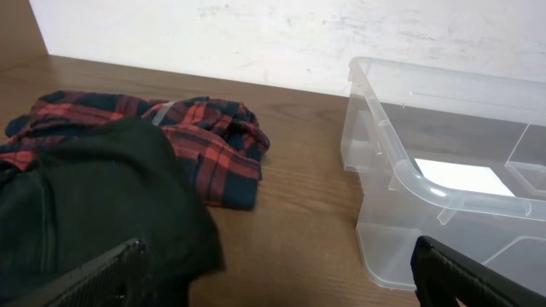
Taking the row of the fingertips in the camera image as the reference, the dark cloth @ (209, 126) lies above it.
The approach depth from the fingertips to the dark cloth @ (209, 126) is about 244 mm.
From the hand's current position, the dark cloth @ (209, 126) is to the left.
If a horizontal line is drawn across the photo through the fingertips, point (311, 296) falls below it.
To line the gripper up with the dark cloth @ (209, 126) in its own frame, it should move 79 mm to the left and 45 mm down.
